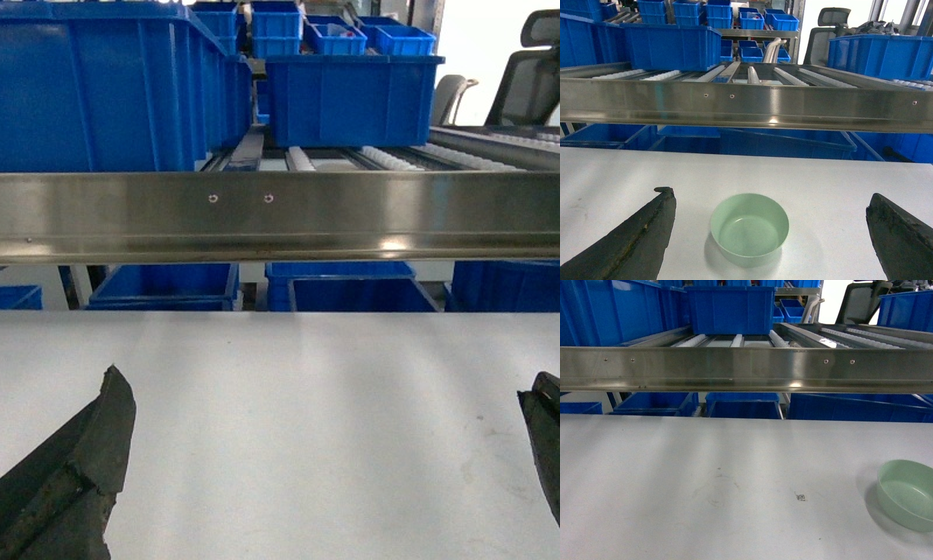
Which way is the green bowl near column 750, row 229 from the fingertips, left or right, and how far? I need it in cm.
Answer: Left: 1.3 centimeters
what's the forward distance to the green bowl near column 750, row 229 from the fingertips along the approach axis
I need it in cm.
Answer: 19.9 centimeters
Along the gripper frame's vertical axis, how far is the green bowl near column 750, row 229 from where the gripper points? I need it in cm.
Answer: Down: 25.4 centimeters
